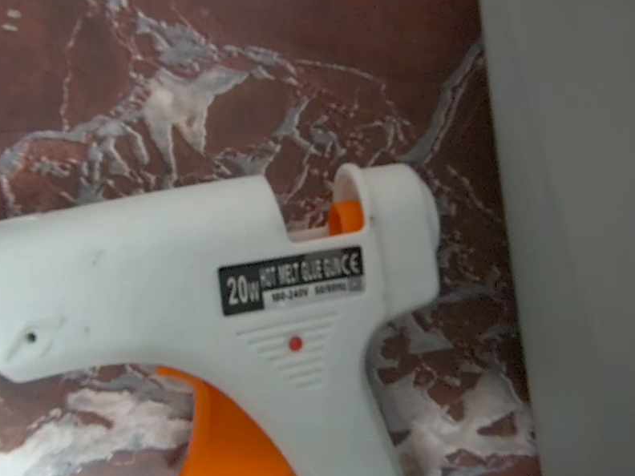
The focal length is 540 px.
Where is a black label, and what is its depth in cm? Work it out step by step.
Position in the image: (291, 283)
Edges: (221, 292), (363, 268)
Apparent size = √((363 − 221)² + (292 − 268)²) = 144 px
Physical size ≈ 2.9 cm
Depth = focal length × physical size / apparent size = 540 × 2.9 / 144 = 10.9 cm
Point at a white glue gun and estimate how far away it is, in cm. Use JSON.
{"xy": [167, 291], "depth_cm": 10.4}
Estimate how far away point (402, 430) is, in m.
0.136
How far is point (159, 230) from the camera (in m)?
0.102
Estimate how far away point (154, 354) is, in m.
0.106
